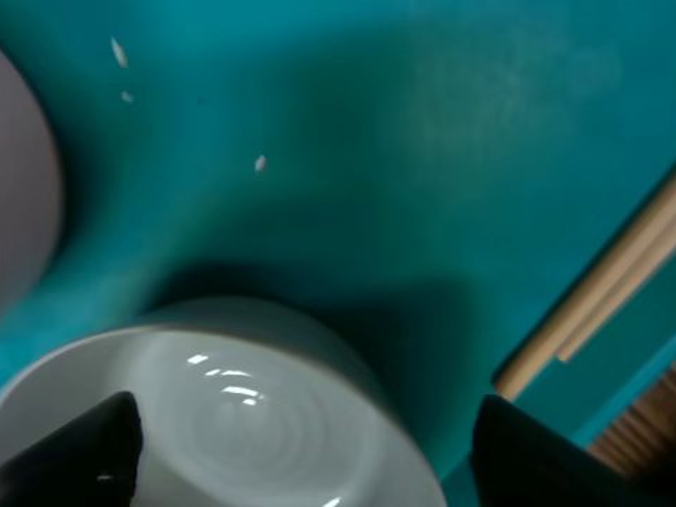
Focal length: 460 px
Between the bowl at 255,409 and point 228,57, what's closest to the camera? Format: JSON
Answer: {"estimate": "point 228,57"}
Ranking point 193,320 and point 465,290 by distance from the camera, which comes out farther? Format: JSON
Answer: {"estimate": "point 465,290"}
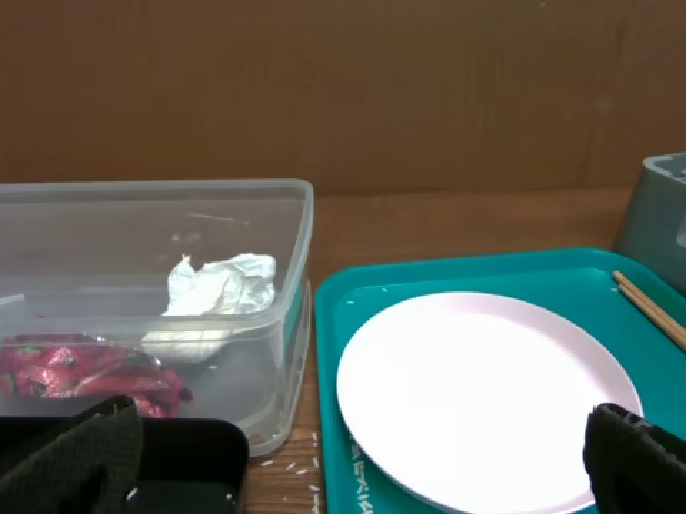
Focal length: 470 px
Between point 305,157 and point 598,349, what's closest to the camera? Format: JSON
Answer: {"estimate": "point 598,349"}
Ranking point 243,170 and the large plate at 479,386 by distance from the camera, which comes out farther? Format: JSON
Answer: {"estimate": "point 243,170"}
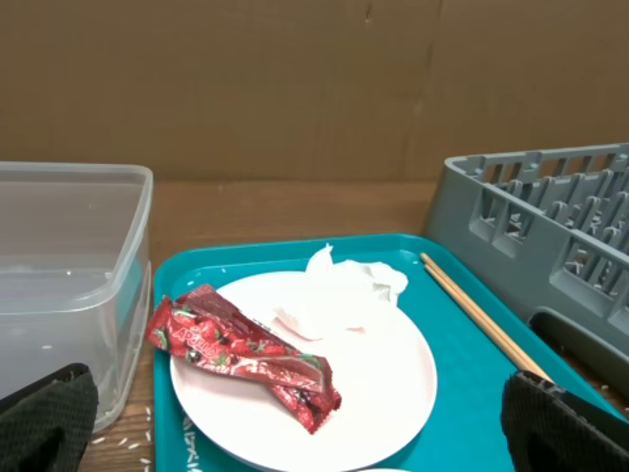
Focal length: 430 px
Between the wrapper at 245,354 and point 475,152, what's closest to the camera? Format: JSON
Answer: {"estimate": "wrapper at 245,354"}
